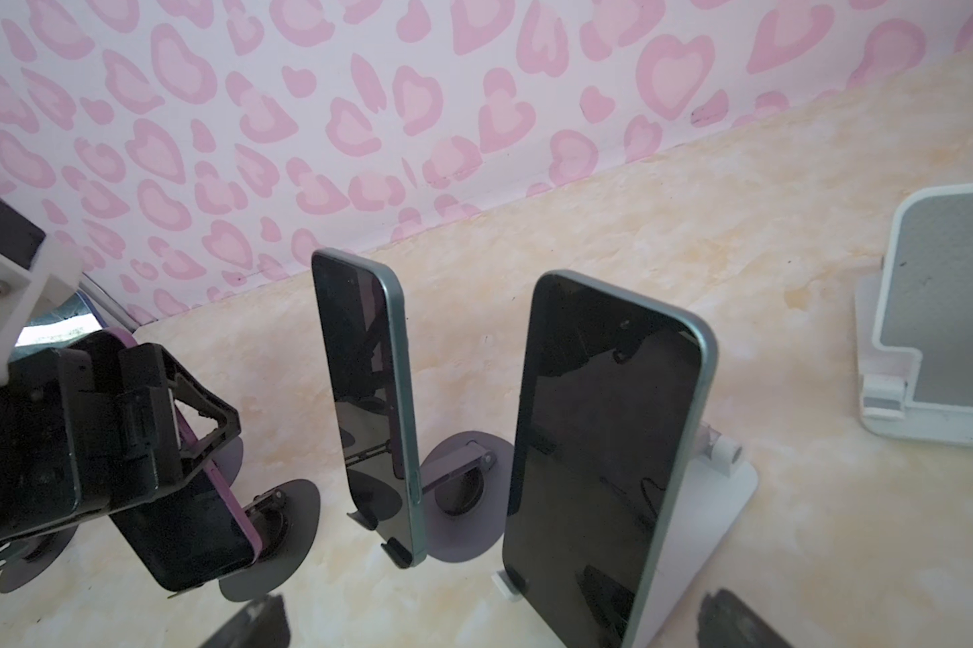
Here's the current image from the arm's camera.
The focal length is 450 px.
Measuring sideways from the purple-edged phone at 189,543, which edge of the frame, left or right, could a ruler reach only in the longest distance?
(A) left
(B) right
=> B
Which image half, right or left, should the arm drop a lid in so it is on the other side from the purple-edged phone at 189,543?
(A) left
(B) right
=> B
